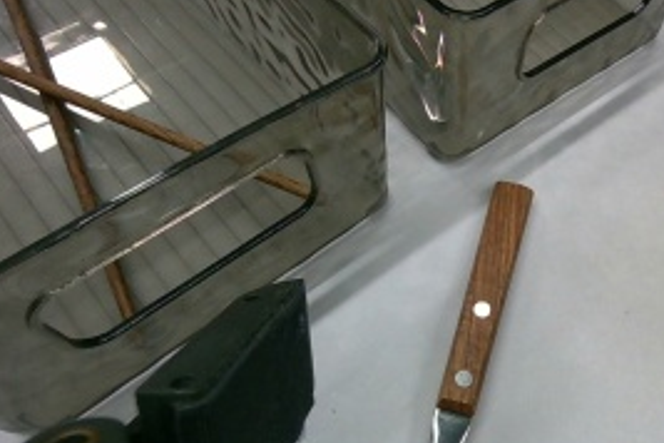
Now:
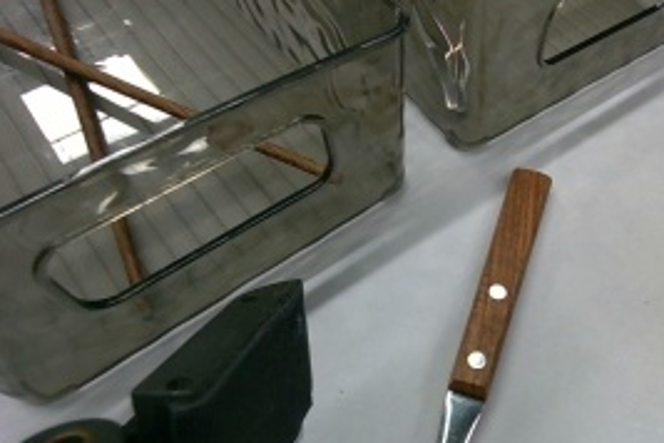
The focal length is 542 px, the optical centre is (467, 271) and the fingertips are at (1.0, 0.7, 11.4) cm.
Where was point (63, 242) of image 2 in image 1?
[57, 288]
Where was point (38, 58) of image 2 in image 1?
[11, 78]
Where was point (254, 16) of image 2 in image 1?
[231, 27]
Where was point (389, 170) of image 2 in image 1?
[373, 187]
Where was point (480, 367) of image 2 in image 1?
[467, 385]
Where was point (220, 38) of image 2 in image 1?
[196, 50]
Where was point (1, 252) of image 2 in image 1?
out of view
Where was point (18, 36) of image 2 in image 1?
out of view
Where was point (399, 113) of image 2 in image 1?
[381, 134]
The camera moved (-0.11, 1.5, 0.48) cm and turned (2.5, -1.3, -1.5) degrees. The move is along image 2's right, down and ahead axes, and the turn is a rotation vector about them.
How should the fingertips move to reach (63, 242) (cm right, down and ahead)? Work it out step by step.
In image 1: (57, 288)
Lens distortion: small
Corrected for the turn = (57, 288) rotated by (-2.5, 1.3, 1.5) degrees = (75, 301)
Parallax in y = 301 - 242 = 59 px
Pixels from centre = 301 - 271 = 30 px
Depth = (focal length * move down - pixels from centre * move ahead) / parallax = (542 * 1.5 - 30 * 0.48) / 59 = (813 - 14.4) / 59 = 798.6 / 59 = 13.5 cm
Right of the camera = (x - centre x) * depth / focal length = (63 - 467) * 13.5 / 542 = -10.1 cm
Down from the camera = (y - centre y) * depth / focal length = (242 - 271) * 13.5 / 542 = -0.7 cm
From the fingertips = (right, down, depth) - fingertips = (-10.1, -0.7, 13.5) - (1.0, 0.7, 11.4) = (-11.1, -1.4, 2.1) cm
If I closed now, would that point be between the fingertips? no
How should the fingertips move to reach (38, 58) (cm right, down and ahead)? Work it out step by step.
In image 1: (11, 78)
Lens distortion: small
Corrected for the turn = (11, 78) rotated by (-2.5, 1.3, 1.5) degrees = (43, 96)
Parallax in y = 96 - 58 = 38 px
Pixels from centre = 96 - 271 = -175 px
Depth = (focal length * move down - pixels from centre * move ahead) / parallax = (542 * 1.5 - (-175) * 0.48) / 38 = (813 - (-84)) / 38 = 897 / 38 = 23.6 cm
Right of the camera ~ -18.9 cm
Down from the camera ~ -9.4 cm
From the fingertips = (right, down, depth) - fingertips = (-18.9, -9.4, 23.6) - (1.0, 0.7, 11.4) = (-19.9, -10.1, 12.2) cm
If I closed now, would that point be between the fingertips? no
